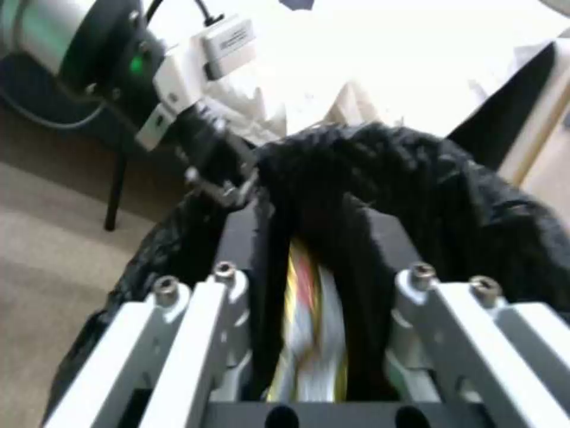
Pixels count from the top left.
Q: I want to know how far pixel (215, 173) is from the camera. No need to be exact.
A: 0.22 m
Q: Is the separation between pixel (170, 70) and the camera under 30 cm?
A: yes
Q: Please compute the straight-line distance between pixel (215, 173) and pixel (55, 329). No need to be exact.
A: 0.54 m
